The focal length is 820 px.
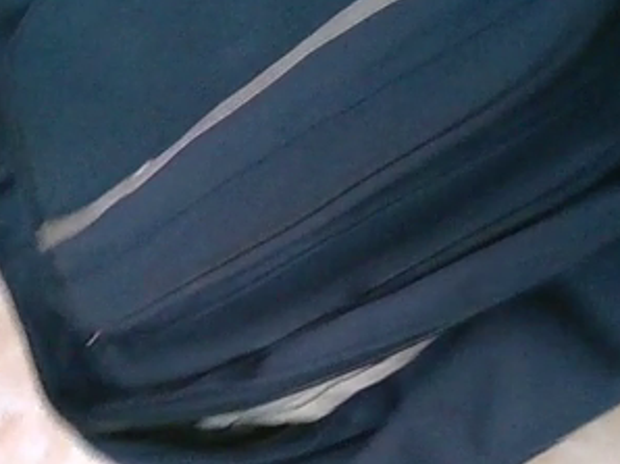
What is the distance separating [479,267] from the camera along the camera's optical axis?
216 mm

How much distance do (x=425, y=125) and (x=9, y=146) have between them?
209 mm

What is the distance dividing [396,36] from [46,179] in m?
0.161

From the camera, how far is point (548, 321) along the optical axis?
221 mm

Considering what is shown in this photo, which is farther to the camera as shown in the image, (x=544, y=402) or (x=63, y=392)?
(x=63, y=392)

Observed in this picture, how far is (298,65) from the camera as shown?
25.8 centimetres

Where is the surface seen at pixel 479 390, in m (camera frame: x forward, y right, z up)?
(0.223, 0.046, -0.044)

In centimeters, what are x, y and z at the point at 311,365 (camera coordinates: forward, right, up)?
(23.2, 0.0, -3.8)

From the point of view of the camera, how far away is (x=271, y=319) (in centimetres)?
24.9

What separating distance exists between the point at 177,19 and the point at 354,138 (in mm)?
98

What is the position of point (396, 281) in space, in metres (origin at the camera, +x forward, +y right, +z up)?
(0.230, 0.024, -0.014)

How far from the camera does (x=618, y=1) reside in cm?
21.1

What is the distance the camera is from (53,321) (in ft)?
1.119

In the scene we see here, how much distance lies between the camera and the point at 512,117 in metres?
0.222

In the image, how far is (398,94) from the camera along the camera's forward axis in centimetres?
23.7

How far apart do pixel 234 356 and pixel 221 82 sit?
93 mm

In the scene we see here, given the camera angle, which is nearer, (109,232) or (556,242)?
(556,242)

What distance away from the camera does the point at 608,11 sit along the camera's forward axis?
8.28 inches

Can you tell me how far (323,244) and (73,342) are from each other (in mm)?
138
